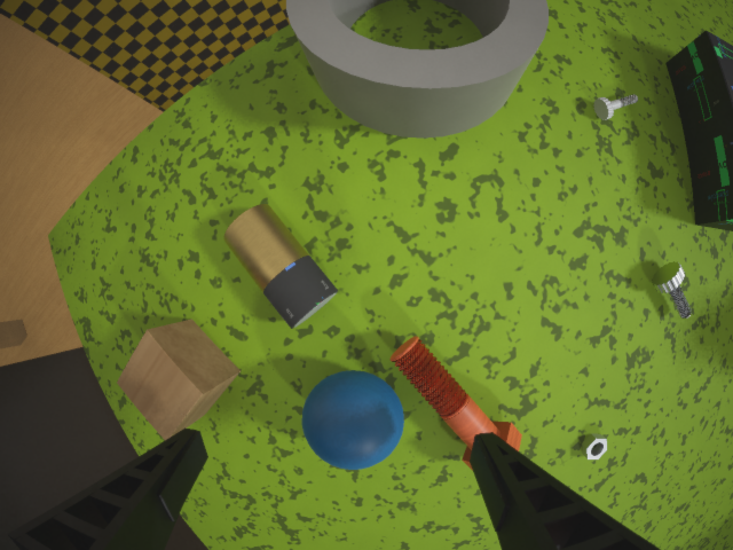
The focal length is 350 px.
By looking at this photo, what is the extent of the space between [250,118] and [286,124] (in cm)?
2.2

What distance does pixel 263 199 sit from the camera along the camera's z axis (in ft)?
0.528

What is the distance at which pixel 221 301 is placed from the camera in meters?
0.164

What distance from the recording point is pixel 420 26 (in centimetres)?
15.1

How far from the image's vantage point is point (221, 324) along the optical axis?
16.4cm

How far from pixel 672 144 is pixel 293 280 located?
8.83 inches

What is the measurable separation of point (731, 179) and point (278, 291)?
0.234m

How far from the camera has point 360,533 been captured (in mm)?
159

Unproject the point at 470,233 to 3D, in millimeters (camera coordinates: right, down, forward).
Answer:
(47, -19, 151)

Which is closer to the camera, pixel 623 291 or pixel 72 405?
pixel 623 291

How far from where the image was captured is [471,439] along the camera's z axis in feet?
0.438

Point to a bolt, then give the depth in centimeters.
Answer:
(449, 397), 13.5 centimeters

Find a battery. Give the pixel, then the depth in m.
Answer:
(278, 264), 0.134 m

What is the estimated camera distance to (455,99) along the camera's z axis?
113 mm

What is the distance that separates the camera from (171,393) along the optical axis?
0.418 feet

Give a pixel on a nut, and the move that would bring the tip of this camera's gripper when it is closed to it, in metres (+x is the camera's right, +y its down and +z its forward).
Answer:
(598,447), offset (0.137, 0.039, 0.047)

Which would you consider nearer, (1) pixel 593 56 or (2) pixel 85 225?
(1) pixel 593 56

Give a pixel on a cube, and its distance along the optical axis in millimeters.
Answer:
(175, 376), 127 millimeters

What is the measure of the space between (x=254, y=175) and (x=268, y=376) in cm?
10.0

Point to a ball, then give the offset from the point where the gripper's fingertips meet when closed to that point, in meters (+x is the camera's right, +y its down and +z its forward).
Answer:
(353, 419), offset (0.005, -0.003, 0.021)

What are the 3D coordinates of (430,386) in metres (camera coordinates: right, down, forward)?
(0.026, 0.046, 0.136)

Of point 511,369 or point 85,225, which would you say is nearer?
point 511,369
